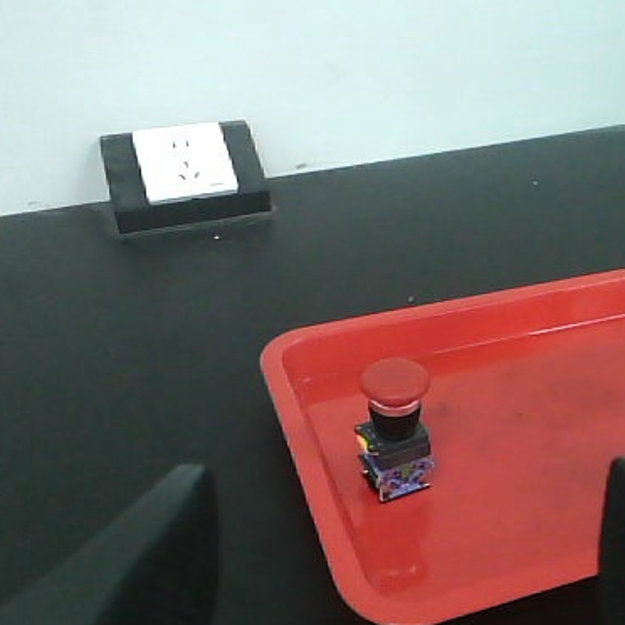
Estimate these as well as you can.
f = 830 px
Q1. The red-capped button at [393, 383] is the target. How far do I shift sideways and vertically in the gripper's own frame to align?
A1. 9 millimetres left; 131 millimetres down

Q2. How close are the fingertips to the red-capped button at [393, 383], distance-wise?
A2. roughly 331 millimetres

